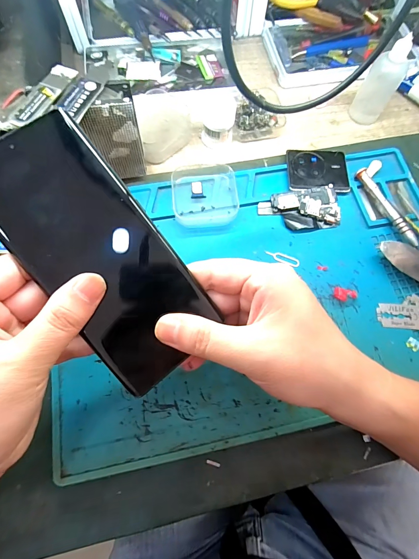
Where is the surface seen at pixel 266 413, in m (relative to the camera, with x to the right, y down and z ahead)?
(0.046, 0.107, 0.231)

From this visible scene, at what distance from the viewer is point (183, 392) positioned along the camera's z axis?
23.4cm

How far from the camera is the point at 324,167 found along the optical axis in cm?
30.5

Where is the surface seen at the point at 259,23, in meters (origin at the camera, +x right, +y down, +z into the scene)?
(0.064, -0.331, 0.372)

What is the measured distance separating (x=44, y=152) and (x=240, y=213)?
17.5 centimetres

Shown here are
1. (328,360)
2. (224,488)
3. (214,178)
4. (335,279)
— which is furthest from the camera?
(214,178)

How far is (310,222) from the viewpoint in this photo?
0.287 m

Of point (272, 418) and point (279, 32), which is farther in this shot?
point (279, 32)

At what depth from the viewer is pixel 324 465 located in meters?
0.220

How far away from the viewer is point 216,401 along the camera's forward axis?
9.21 inches

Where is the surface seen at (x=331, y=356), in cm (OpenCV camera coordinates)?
(6.6, 4.1, 15.5)

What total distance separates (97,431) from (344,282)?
0.810 feet

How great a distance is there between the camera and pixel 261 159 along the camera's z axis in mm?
318

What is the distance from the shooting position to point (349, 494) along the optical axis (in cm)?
43.5

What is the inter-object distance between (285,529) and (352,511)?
102 mm

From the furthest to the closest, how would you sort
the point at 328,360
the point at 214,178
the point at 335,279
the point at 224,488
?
the point at 214,178
the point at 335,279
the point at 224,488
the point at 328,360

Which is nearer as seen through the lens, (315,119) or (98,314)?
(98,314)

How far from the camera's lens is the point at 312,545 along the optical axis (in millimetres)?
401

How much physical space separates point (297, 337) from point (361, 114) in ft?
1.032

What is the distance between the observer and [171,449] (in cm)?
22.1

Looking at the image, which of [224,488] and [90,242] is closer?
[90,242]

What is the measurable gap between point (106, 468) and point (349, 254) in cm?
27.7

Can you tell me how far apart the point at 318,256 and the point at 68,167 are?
0.222 m
